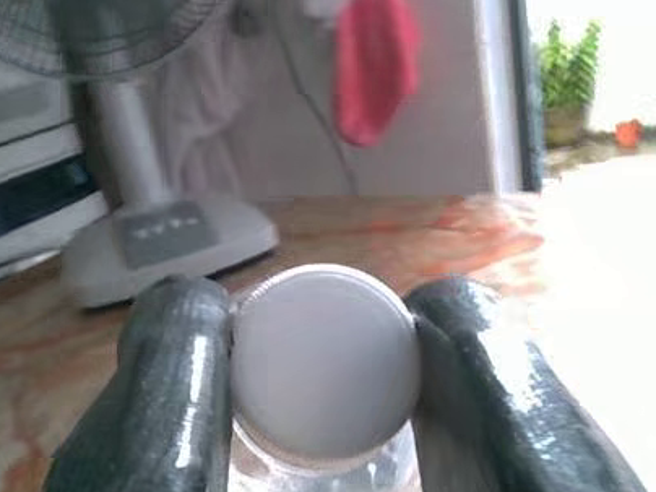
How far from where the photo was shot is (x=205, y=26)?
69.1 centimetres

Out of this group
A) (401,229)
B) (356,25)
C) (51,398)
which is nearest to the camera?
(51,398)

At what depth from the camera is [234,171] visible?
44.29 inches

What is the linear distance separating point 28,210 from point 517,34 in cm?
79.0

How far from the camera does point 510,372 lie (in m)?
0.07

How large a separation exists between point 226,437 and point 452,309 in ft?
0.12

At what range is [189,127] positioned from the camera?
3.413ft

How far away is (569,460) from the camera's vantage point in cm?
6.2

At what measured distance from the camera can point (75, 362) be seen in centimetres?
54.0

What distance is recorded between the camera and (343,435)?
8.8 cm

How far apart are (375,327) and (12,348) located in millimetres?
599

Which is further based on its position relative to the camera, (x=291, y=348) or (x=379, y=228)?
(x=379, y=228)

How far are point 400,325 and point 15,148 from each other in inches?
42.35

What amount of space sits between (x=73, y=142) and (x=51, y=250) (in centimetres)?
19.7

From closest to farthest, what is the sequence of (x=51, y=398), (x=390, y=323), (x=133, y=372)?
(x=133, y=372)
(x=390, y=323)
(x=51, y=398)

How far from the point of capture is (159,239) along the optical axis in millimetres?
684

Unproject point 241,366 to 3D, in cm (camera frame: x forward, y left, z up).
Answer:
(9.0, 1.2, -1.7)

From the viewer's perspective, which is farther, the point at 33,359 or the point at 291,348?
the point at 33,359

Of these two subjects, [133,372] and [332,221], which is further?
[332,221]

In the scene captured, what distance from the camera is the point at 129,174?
0.77 meters

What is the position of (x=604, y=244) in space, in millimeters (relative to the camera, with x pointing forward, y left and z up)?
(589, -240, 0)

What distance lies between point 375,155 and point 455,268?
431 mm

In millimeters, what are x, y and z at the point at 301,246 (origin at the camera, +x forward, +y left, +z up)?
(725, 30, -1)
